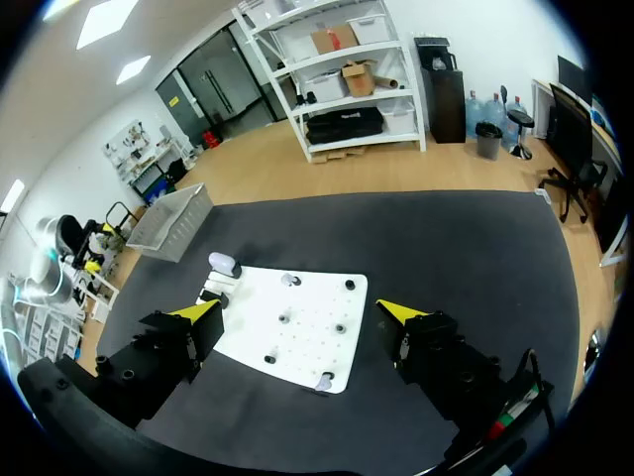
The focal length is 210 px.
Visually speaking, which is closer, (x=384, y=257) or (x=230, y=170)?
(x=384, y=257)

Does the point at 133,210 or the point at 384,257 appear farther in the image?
the point at 133,210

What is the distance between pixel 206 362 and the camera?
0.873ft

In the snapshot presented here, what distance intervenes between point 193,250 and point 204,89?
14.946ft

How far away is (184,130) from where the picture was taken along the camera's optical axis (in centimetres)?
414.4

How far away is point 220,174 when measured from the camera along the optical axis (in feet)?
9.55

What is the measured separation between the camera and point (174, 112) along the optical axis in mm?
3740

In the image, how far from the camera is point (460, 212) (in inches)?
10.79

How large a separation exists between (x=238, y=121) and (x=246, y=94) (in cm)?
66.7

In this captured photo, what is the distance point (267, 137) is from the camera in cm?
320.8

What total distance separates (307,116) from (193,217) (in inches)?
84.18

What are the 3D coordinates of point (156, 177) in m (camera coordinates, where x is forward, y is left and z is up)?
(3.455, 3.085, 1.125)

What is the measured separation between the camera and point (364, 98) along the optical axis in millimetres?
1397

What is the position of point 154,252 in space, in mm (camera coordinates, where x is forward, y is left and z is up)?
(480, 425, -60)

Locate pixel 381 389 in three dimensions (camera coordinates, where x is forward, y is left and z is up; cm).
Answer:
(17.2, -8.5, -17.5)

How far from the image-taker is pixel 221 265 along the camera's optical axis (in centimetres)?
34.2

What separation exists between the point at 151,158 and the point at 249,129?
7.485 ft

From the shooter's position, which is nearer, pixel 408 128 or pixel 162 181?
pixel 408 128

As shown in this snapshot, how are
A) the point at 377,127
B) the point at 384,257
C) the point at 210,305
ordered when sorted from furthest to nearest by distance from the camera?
the point at 377,127 → the point at 384,257 → the point at 210,305

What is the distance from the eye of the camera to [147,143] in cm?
331.6

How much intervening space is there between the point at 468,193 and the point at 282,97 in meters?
1.79

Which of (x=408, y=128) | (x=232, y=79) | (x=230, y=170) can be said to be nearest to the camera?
(x=408, y=128)

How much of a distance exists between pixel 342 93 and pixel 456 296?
1741 mm
